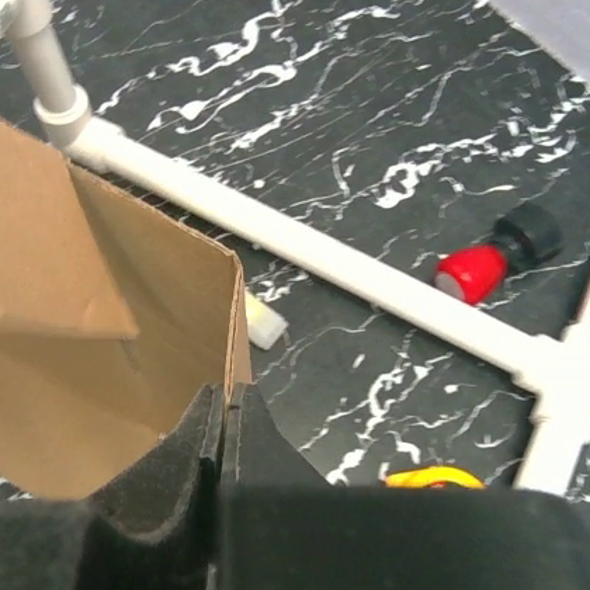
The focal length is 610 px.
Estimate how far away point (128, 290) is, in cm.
20.4
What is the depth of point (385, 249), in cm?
41.2
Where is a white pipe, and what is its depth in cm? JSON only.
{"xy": [245, 217], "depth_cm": 39.3}
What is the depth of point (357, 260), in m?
0.379
